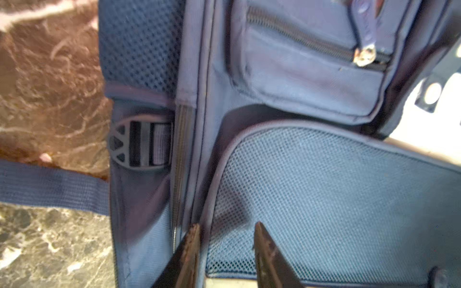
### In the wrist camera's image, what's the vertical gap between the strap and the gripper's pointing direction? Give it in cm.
0.6cm up

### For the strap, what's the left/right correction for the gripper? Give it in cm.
12.7cm left

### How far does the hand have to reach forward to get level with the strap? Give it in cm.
Around 3.0cm

